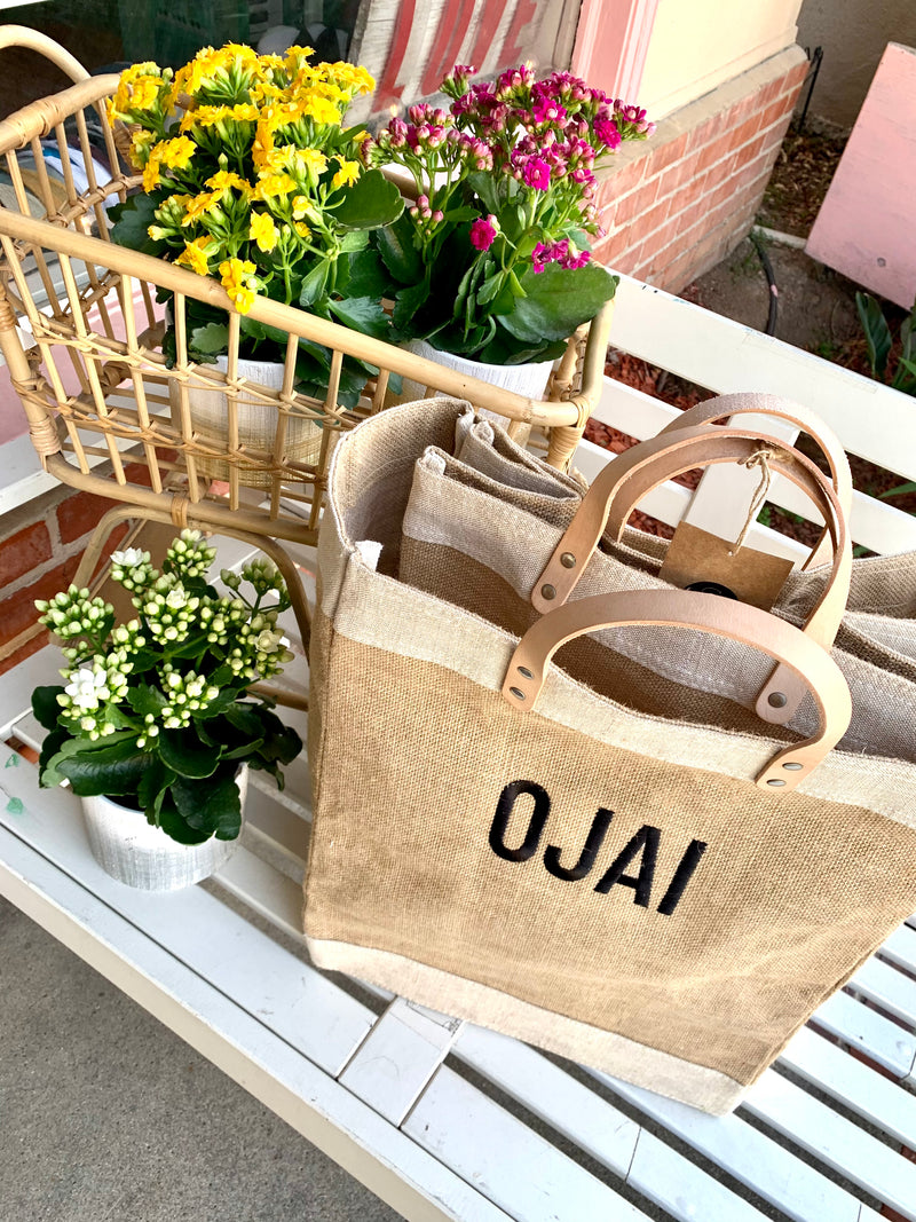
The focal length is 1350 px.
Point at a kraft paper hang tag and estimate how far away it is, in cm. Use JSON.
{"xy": [724, 567], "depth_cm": 90.9}
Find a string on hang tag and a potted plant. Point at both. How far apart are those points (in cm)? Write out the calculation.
String on hang tag: pixel (758, 495), depth ≈ 87.9 cm
Potted plant: pixel (259, 205), depth ≈ 96.2 cm
Gap in the image plane ≈ 40.0 cm
Depth gap = 96.2 - 87.9 = 8.3 cm
Straight-line distance = √(gap in the image plane² + depth gap²) = √(40.0² + 8.3²) = 40.9 cm
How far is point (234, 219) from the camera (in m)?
0.94
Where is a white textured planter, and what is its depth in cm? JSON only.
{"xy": [150, 846], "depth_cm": 105.8}
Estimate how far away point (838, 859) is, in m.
0.87
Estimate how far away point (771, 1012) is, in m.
0.97
